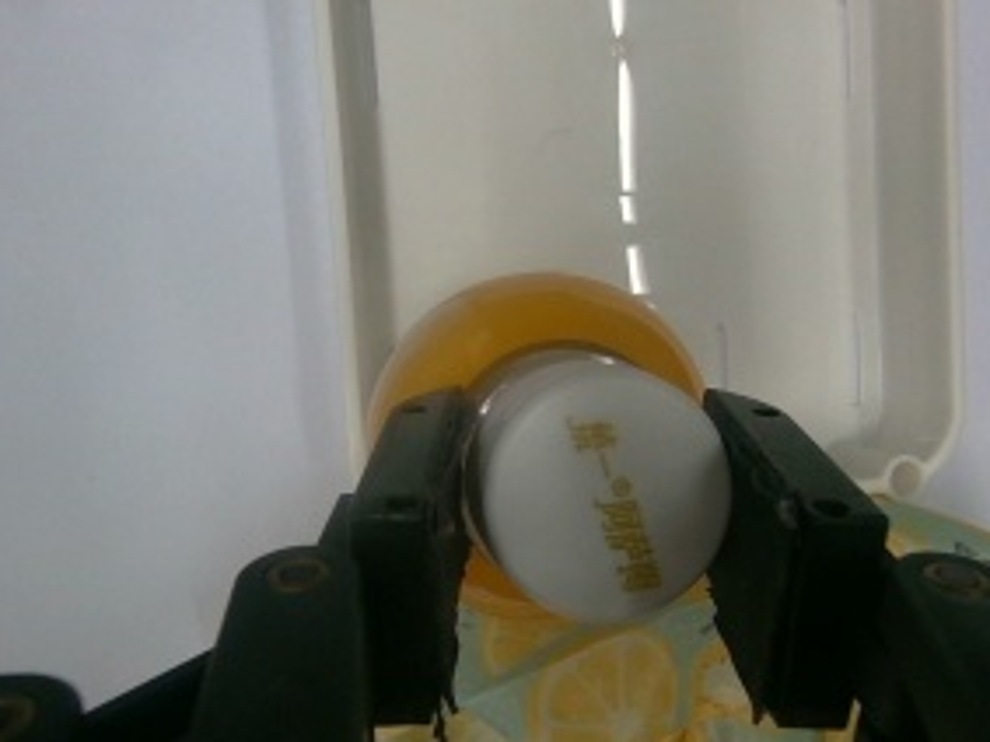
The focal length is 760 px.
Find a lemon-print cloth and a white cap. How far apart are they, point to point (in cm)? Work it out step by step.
Lemon-print cloth: pixel (606, 740), depth ~ 19.5 cm
White cap: pixel (596, 491), depth ~ 8.9 cm
Difference in the image plane ~ 7.6 cm
Depth difference = 19.5 - 8.9 = 10.6 cm
Straight-line distance = sqrt(difference in the image plane**2 + depth difference**2) = sqrt(7.6**2 + 10.6**2) = 13.0 cm
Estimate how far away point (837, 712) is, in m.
0.08
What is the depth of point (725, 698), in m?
0.24
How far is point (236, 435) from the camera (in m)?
0.26
